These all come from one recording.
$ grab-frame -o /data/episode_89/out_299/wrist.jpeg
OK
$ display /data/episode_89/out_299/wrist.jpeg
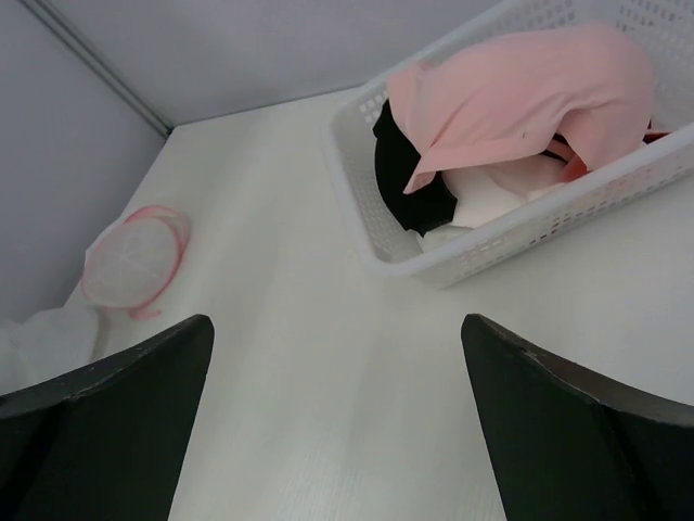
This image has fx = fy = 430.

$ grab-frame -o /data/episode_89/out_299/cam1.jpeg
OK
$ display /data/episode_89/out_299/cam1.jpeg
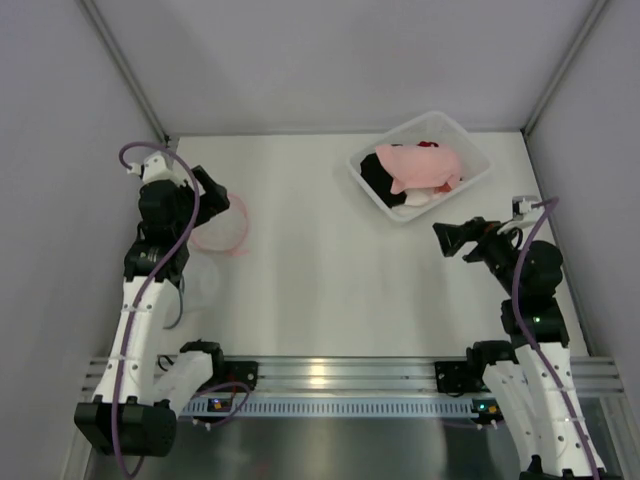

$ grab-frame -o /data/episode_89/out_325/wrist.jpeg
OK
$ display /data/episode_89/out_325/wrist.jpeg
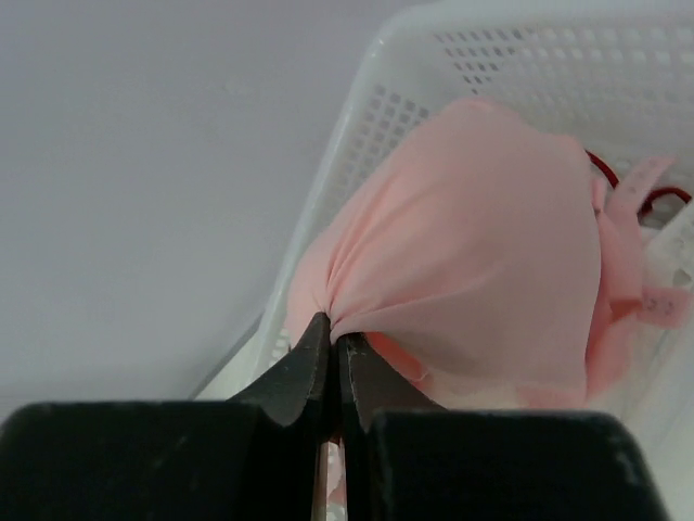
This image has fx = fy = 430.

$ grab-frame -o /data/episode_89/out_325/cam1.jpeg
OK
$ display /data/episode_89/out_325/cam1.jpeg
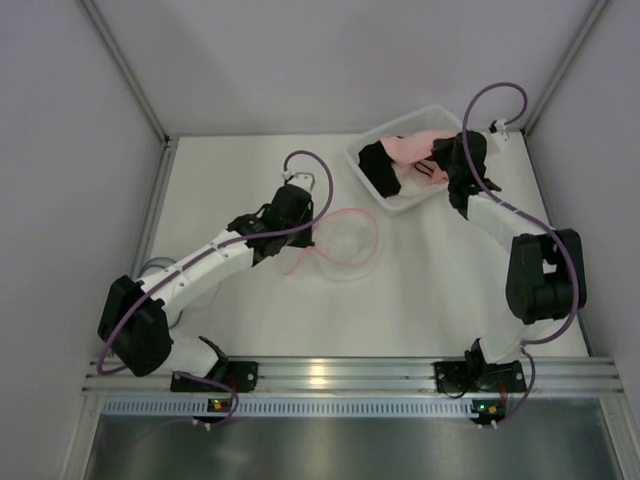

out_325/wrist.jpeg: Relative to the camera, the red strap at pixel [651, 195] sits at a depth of 23.1 cm.
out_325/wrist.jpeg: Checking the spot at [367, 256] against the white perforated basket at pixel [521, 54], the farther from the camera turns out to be the white perforated basket at pixel [521, 54].
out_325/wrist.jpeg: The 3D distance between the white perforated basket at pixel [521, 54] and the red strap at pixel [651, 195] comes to 11.3 cm.
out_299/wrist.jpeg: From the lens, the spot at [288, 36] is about 66.8 cm away.
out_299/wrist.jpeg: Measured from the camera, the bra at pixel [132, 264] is 64.2 cm away.
